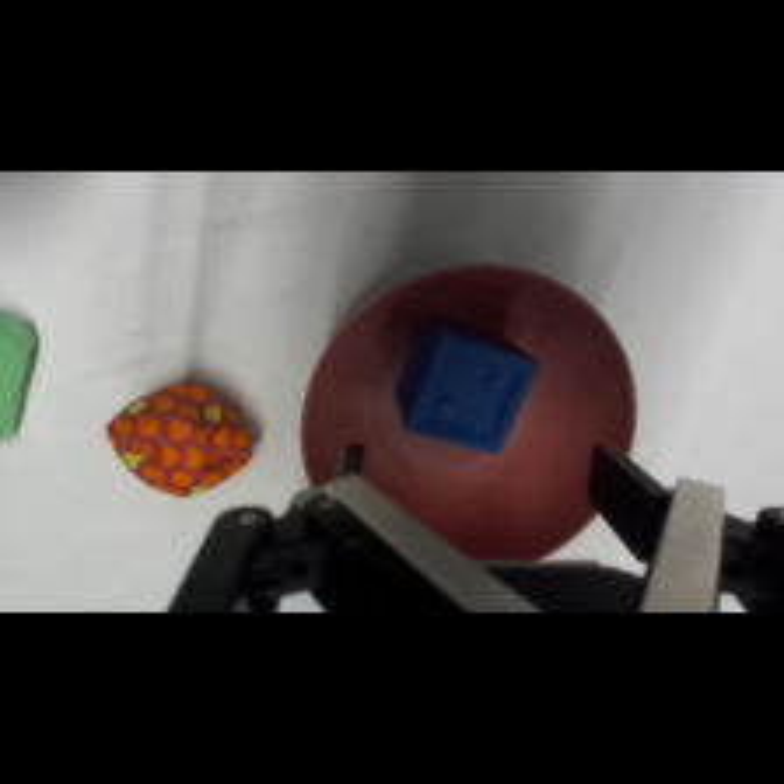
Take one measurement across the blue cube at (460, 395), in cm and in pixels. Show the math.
Physical span ≈ 5.9 cm
Edges: (442, 440), (484, 336)
Span in pixels = √((484 − 442)² + (440 − 336)²) = 112 px
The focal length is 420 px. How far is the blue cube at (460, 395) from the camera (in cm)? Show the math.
Depth = focal length × physical span ÷ span in pixels = 420 × 5.9 ÷ 112 = 22.1 cm
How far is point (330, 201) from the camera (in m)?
0.241
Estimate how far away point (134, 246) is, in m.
0.240
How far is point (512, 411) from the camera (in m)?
0.224
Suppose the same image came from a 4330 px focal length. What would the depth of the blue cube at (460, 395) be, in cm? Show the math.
Depth = focal length × physical span ÷ span in pixels = 4330 × 5.9 ÷ 112 = 228.1 cm
